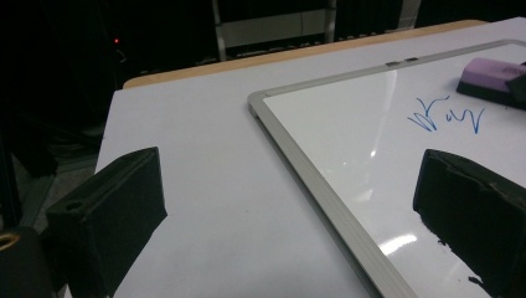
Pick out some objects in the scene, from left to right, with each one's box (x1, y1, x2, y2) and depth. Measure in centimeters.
- whiteboard: [248, 41, 526, 298], 25.1 cm
- purple whiteboard eraser: [457, 58, 526, 108], 28.8 cm

